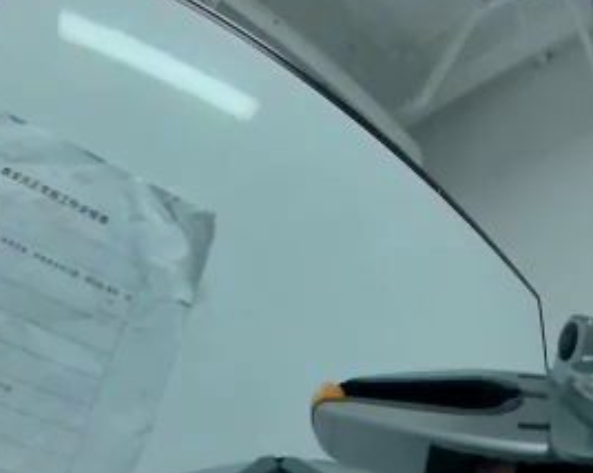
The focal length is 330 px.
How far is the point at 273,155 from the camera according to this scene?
32.1 centimetres

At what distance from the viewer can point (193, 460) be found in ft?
0.571

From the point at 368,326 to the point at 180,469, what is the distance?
0.215 meters

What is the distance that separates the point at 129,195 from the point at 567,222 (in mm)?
1868

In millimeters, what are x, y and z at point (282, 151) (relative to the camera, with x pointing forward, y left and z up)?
(331, 14, 85)

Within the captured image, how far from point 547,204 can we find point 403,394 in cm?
184.3

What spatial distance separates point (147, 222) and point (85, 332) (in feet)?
0.276

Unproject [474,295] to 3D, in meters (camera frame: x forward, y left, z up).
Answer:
(0.506, -0.290, -0.088)

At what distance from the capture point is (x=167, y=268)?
21.2 cm

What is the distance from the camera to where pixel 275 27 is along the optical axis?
51.76 inches

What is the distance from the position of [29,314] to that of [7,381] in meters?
0.039

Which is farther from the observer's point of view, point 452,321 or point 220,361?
point 452,321

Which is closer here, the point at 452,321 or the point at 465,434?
the point at 465,434

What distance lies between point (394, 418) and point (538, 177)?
1.999m

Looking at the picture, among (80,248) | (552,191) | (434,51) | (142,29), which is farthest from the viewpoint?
(434,51)

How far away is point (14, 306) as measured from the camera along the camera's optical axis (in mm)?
147

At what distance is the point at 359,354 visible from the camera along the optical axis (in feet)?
0.974

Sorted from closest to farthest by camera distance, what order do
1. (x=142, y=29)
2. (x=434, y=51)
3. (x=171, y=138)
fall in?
(x=171, y=138)
(x=142, y=29)
(x=434, y=51)

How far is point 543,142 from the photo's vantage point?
168.4cm

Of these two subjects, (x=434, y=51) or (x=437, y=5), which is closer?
(x=437, y=5)

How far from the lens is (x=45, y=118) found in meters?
0.197

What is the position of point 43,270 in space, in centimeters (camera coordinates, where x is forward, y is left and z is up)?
(16.4, 14.7, -1.6)

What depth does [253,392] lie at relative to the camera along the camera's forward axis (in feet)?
0.717
